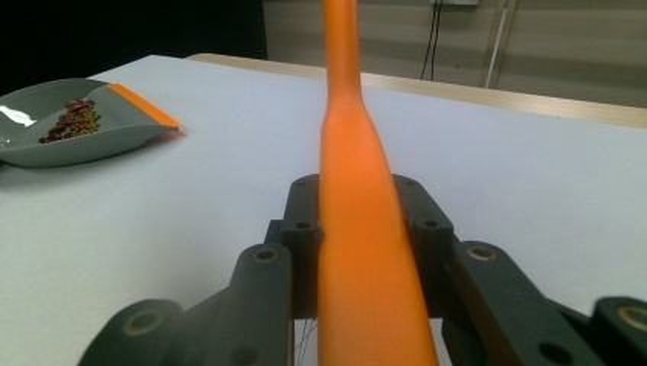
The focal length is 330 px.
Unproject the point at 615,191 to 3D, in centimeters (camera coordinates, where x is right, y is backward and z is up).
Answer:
(19.4, -21.8, -0.6)

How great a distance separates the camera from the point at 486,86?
1.305m

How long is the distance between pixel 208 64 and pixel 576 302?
0.506 metres

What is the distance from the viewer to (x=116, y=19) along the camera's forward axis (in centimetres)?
80.2

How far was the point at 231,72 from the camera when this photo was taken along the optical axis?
46.0cm

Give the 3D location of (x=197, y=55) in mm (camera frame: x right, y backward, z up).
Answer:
(-237, -625, 240)

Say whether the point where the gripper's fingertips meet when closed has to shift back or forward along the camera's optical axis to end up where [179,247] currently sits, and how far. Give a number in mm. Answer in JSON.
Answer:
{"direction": "forward", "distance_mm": 87}

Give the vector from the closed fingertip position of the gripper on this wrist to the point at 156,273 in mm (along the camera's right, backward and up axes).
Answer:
(-102, -72, -45)

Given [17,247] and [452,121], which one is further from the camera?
[452,121]

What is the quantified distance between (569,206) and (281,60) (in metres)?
1.568

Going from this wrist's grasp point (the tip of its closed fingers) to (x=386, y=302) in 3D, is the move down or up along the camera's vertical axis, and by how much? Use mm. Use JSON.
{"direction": "down", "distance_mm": 19}

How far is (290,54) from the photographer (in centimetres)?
157.2

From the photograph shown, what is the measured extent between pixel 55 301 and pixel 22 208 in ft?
0.368

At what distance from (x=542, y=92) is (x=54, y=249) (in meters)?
1.485

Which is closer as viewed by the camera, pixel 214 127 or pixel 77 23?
pixel 214 127

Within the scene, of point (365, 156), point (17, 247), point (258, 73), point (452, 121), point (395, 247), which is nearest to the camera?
point (395, 247)

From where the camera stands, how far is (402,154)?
0.268 meters

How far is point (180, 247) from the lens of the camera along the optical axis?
7.84 inches

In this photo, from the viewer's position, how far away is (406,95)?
14.34 inches

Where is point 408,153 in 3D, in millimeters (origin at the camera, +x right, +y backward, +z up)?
(70, -271, 24)

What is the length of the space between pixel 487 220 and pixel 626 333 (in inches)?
6.37

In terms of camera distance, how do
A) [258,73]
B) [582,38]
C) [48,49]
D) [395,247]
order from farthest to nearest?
1. [582,38]
2. [48,49]
3. [258,73]
4. [395,247]

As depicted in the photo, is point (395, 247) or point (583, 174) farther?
point (583, 174)

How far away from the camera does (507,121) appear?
0.303 metres

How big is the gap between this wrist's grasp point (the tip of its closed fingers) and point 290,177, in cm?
14.3

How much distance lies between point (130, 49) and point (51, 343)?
2.892 feet

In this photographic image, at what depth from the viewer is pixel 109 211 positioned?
0.758 feet
